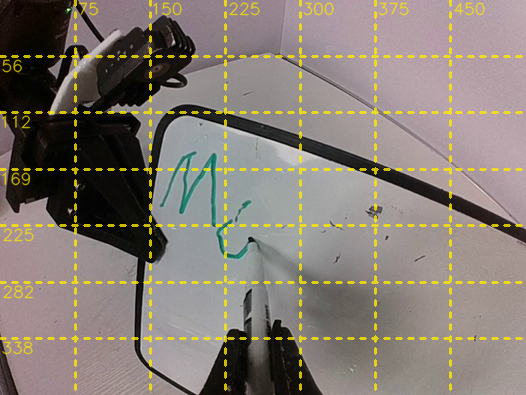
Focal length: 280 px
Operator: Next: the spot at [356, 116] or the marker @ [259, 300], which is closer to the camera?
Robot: the marker @ [259, 300]
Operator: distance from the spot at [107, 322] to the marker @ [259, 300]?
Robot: 23.0 cm
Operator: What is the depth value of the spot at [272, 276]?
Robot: 13.5 cm
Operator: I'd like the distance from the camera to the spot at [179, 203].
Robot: 14.3 cm
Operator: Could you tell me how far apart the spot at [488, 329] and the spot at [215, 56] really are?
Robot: 71.3 cm
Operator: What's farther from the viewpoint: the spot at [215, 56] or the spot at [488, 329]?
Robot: the spot at [215, 56]
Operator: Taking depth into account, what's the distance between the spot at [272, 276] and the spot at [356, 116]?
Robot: 46.0 cm
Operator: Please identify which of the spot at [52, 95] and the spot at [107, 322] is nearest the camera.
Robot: the spot at [52, 95]
